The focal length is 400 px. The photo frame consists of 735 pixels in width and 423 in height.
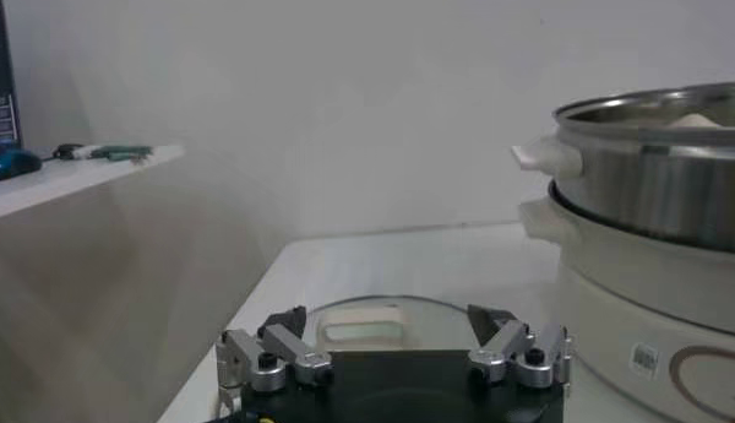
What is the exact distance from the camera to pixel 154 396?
0.927m

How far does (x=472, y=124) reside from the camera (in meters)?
0.669

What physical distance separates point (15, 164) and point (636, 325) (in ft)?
2.114

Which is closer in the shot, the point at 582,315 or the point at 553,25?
the point at 582,315

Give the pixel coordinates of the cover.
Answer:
[376, 324]

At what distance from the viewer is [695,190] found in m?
0.236

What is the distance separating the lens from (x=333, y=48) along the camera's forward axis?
25.66 inches

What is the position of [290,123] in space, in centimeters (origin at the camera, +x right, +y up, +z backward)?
(-13.2, 15.1, -69.7)

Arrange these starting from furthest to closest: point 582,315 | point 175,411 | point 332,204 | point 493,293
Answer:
point 332,204
point 493,293
point 175,411
point 582,315

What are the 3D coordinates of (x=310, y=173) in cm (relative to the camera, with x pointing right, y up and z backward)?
(-10.2, 6.7, -72.2)

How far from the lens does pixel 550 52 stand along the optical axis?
622 mm

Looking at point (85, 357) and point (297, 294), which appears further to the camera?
point (85, 357)

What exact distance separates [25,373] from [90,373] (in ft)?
0.552

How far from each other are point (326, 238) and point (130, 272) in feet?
1.398

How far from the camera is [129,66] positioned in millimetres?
693

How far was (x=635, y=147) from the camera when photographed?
0.855ft

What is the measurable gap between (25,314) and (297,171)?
2.376 feet

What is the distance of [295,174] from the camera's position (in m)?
0.725
